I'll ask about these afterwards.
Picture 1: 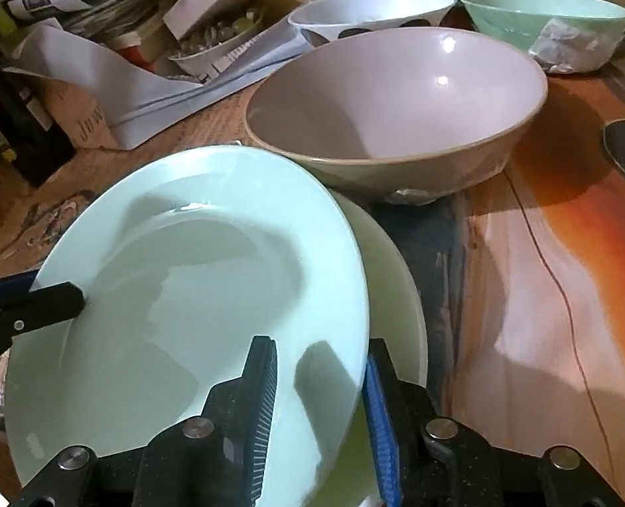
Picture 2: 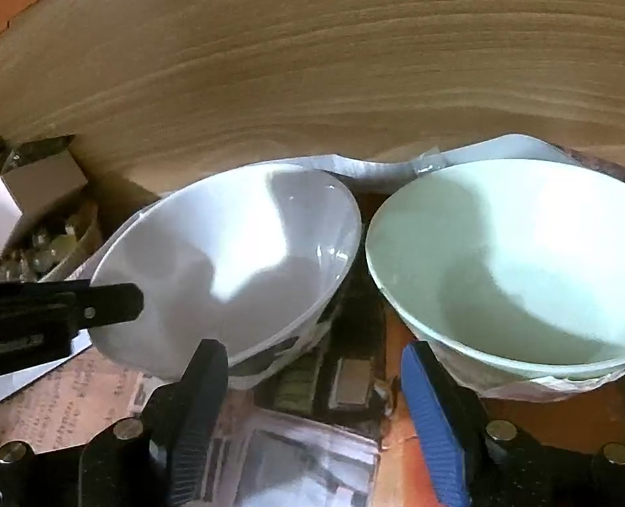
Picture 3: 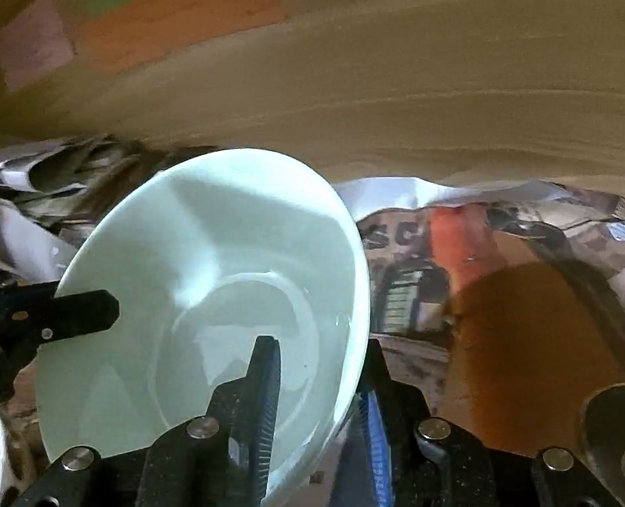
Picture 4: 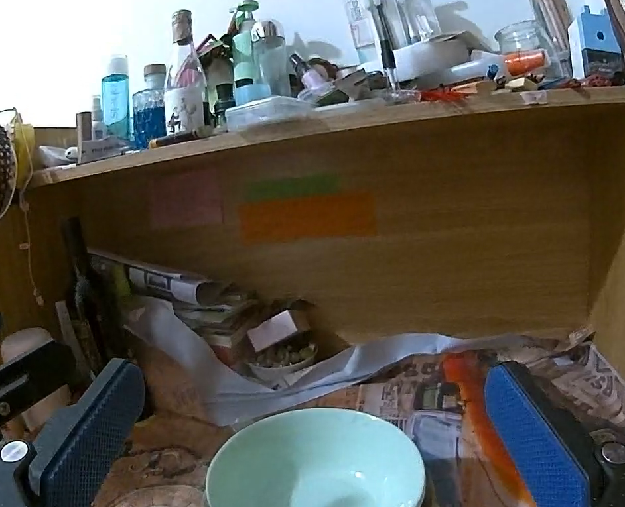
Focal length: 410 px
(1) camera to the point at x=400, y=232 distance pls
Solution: 567 mm.
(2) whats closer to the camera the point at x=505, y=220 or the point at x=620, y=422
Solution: The point at x=620, y=422.
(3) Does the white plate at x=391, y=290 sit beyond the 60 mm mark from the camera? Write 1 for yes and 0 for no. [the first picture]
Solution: 1
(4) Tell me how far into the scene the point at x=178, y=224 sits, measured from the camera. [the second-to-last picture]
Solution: 174 mm.
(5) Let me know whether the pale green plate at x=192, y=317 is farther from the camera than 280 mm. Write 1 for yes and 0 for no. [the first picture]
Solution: 0
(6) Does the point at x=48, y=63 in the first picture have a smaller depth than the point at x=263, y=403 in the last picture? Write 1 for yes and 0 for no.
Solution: 1
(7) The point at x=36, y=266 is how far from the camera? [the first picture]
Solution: 276 mm.
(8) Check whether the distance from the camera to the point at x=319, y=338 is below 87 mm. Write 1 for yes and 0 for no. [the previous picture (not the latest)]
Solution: 0
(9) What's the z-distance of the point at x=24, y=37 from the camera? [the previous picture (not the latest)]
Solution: 337 mm.
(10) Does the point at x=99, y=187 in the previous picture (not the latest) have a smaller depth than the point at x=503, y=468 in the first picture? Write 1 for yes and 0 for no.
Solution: 0
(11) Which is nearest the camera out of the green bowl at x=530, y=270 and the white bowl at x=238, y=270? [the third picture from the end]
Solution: The green bowl.
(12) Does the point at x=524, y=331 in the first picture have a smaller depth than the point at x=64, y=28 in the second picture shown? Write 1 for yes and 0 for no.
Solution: 1
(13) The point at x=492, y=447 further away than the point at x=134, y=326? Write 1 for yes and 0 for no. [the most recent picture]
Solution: 0
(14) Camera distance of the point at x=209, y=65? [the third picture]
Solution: 328 mm.
